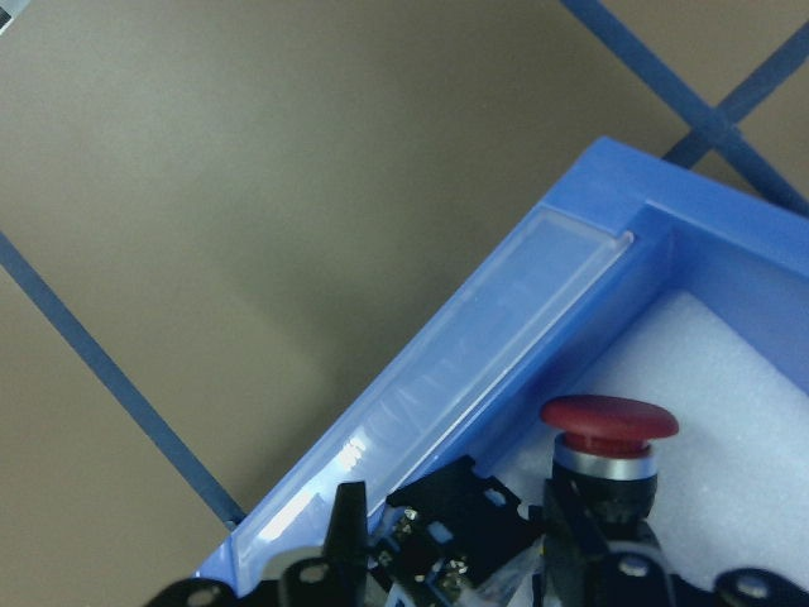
Operator: What size is the red mushroom-capped button @ 611,426 along its longest edge?
Robot: around 3.6 centimetres
Operator: What depth does the camera see the red mushroom-capped button @ 611,426 at?
Robot: around 16.2 centimetres
